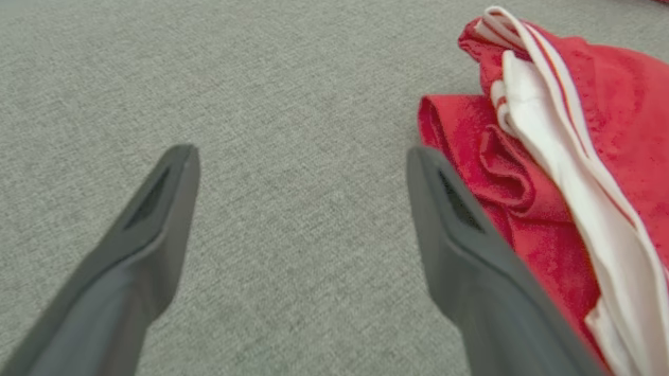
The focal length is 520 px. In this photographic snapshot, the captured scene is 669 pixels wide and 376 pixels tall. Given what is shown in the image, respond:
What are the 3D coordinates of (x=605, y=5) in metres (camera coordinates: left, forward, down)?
(-0.170, 0.322, -0.114)

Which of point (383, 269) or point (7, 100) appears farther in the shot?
point (7, 100)

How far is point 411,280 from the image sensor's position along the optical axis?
16.6 centimetres

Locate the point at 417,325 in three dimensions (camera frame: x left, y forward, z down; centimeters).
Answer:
(-2.4, 15.7, 3.9)

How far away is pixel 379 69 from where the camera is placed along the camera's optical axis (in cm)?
24.3

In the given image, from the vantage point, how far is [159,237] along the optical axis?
7.7 cm

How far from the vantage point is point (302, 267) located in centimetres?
16.4

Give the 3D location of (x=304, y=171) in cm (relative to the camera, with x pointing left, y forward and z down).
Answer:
(1.0, 19.2, -0.7)

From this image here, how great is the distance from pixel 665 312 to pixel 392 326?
0.068 meters

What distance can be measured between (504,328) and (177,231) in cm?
5.1

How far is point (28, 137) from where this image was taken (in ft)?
0.629

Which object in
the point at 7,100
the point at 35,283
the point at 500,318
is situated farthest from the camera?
the point at 7,100

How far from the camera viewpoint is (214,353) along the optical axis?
0.143 m

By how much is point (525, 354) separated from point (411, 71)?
0.631ft

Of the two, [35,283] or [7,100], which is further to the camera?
[7,100]

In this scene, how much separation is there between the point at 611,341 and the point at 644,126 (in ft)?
0.271

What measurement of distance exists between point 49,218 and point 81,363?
0.401ft

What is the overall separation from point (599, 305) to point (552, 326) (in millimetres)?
87

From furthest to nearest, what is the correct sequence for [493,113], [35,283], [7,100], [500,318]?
[7,100]
[493,113]
[35,283]
[500,318]

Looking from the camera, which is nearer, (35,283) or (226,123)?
(35,283)

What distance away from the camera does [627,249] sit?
0.150 meters

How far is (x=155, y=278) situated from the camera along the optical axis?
77 millimetres

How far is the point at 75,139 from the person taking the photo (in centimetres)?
19.3
